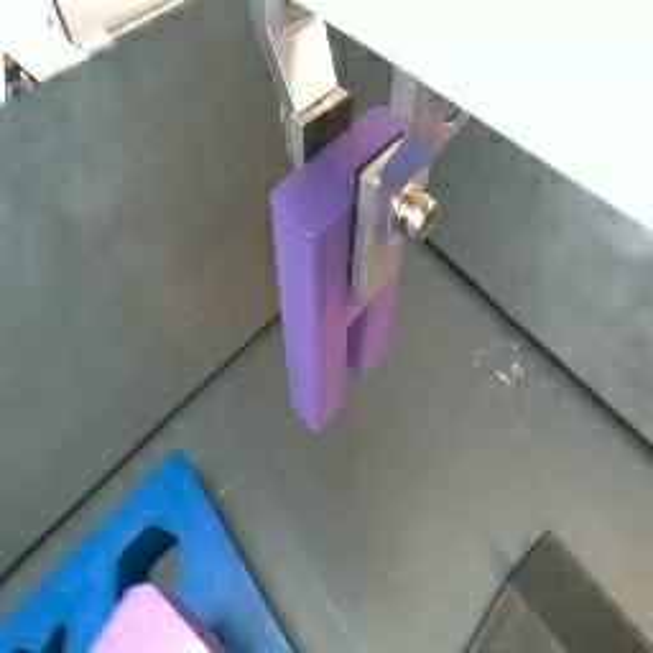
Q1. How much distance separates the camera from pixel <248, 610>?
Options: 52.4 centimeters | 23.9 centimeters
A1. 23.9 centimeters

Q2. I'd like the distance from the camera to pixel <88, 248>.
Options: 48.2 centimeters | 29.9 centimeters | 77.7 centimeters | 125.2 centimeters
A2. 29.9 centimeters

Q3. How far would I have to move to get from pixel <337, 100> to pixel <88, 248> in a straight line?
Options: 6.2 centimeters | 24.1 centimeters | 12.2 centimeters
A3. 24.1 centimeters

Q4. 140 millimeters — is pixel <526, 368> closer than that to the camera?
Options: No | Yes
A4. No

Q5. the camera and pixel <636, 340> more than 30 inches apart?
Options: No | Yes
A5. No

